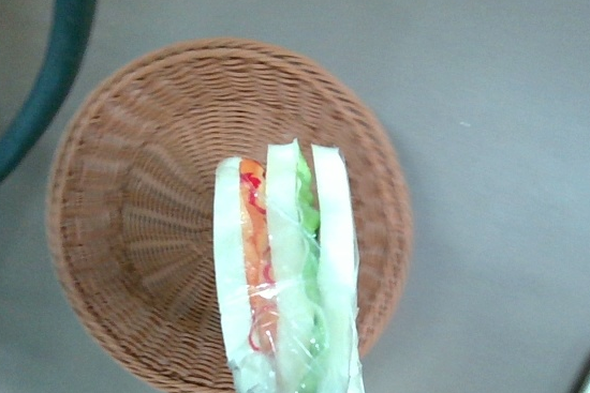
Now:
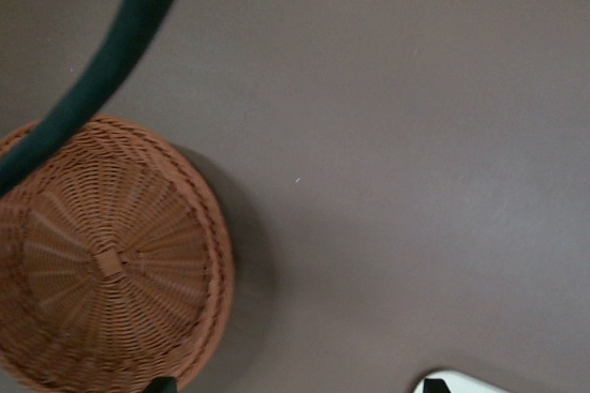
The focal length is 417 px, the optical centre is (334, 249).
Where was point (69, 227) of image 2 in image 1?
[180, 187]
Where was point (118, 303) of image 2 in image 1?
hidden
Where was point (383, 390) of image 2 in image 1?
[556, 366]
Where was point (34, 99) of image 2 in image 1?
[130, 29]
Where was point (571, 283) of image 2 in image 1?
out of view
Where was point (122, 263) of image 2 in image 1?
hidden
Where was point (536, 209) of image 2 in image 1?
out of view
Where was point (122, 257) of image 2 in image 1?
hidden
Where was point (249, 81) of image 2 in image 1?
[407, 1]
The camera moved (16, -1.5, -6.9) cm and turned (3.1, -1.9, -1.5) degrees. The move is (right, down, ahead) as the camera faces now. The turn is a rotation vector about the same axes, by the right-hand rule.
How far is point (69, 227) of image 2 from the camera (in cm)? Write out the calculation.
Same point in image 1: (180, 187)
Lens distortion: small
With the camera's turn undone = (180, 187) rotated by (-3.1, 1.9, 1.5) degrees = (198, 207)
Disparity in x = 198 - 69 = 129 px
Pixels from centre = 198 - 334 = -136 px
Depth = (focal length · move right - pixels from centre · move ahead) / disparity = (417 · 16 - (-136) · (-6.9)) / 129 = (6672 - 938.4) / 129 = 5733.6 / 129 = 44.4 cm
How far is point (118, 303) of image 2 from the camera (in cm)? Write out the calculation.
Same point in image 1: hidden, so can't triangulate
Depth by eye ≈ 44.0 cm
